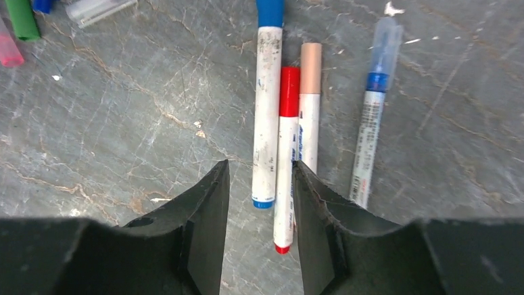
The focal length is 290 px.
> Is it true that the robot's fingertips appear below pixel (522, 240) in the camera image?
no
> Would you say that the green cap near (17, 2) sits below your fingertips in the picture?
no
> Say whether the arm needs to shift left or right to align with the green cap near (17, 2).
left
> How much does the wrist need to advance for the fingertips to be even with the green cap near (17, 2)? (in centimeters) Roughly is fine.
11 centimeters
